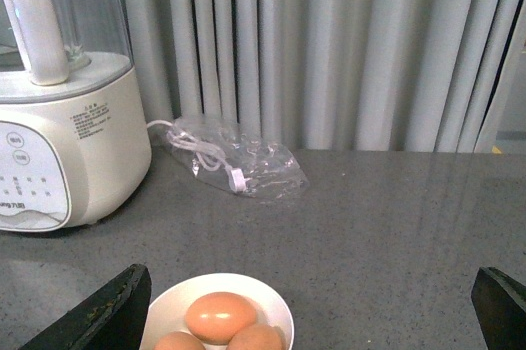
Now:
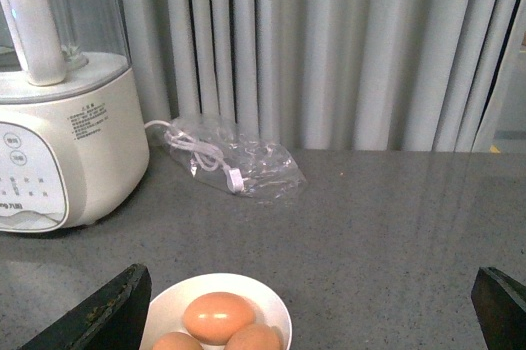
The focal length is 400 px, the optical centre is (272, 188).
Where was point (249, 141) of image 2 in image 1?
[251, 141]
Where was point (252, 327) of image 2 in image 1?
[254, 327]
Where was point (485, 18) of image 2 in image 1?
[488, 19]
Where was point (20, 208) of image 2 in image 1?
[23, 207]
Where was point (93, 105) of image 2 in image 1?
[96, 105]
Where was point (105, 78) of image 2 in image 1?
[108, 78]
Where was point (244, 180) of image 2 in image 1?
[246, 180]
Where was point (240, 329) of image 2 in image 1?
[242, 329]
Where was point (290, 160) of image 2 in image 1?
[292, 160]
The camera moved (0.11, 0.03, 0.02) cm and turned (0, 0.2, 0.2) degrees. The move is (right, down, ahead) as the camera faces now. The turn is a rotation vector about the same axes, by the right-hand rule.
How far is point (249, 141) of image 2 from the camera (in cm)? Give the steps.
In image 1: (251, 141)
Lens distortion: small
Corrected for the turn = (251, 141) rotated by (0, -0.2, -0.2) degrees = (249, 141)
Parallax in x = 249 - 249 = 0 px, too small to triangulate
Depth by eye ≈ 60.5 cm
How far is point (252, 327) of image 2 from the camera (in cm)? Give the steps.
In image 1: (254, 327)
Lens distortion: small
Corrected for the turn = (254, 327) rotated by (0, -0.2, -0.2) degrees = (253, 327)
Parallax in x = 253 - 252 = 1 px, too small to triangulate
Depth by eye ≈ 30.6 cm
